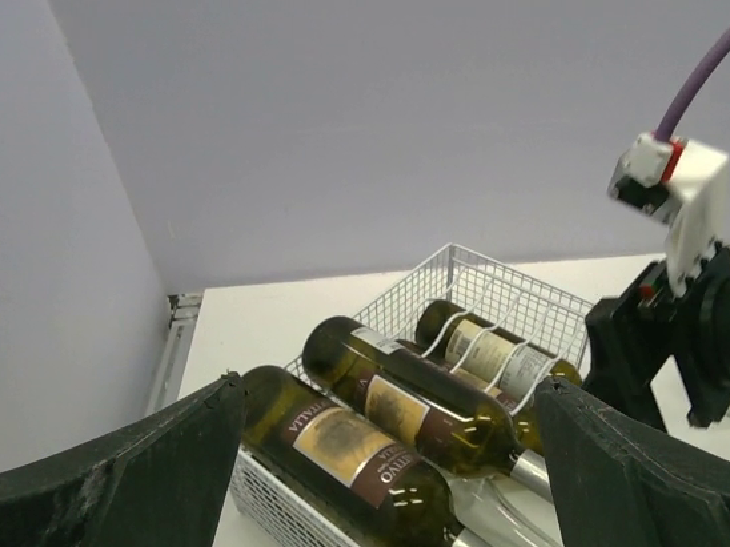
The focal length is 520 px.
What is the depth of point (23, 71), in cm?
51.2
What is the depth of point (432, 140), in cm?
74.5
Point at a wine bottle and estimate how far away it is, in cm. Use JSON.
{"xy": [493, 348], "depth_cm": 62.1}
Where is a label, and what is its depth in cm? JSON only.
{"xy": [353, 451], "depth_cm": 38.6}
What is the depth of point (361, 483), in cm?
37.1
